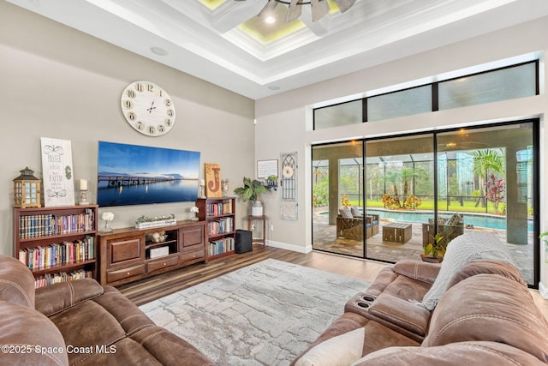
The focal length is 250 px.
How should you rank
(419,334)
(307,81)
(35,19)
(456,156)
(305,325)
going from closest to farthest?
(419,334), (305,325), (35,19), (456,156), (307,81)

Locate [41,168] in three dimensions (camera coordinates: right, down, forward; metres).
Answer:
(-2.92, -0.18, 3.12)

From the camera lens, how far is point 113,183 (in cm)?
363

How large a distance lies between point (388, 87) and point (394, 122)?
61 centimetres

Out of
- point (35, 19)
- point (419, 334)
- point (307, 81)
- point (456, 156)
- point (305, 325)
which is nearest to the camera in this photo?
point (419, 334)

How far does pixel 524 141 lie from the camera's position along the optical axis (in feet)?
11.3

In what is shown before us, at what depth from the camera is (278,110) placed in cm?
568

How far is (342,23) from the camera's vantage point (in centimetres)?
371

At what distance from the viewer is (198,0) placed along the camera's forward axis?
3.30m

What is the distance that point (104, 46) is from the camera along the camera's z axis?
12.0 ft

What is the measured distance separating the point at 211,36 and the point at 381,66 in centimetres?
289

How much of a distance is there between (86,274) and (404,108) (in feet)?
17.8

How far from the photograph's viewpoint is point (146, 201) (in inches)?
159

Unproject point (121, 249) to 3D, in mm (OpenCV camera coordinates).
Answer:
(-2110, 910, 3426)

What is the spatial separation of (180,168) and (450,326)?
4.31m

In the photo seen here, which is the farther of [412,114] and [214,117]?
[214,117]

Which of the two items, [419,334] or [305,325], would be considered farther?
[305,325]

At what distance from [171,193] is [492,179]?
5064 millimetres

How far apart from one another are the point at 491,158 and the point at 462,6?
6.89 feet

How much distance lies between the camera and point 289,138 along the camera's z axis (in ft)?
17.9

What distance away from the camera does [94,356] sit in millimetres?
1315

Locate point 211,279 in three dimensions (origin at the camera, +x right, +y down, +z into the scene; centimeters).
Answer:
(-93, 144, 372)

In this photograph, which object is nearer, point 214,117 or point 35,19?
point 35,19
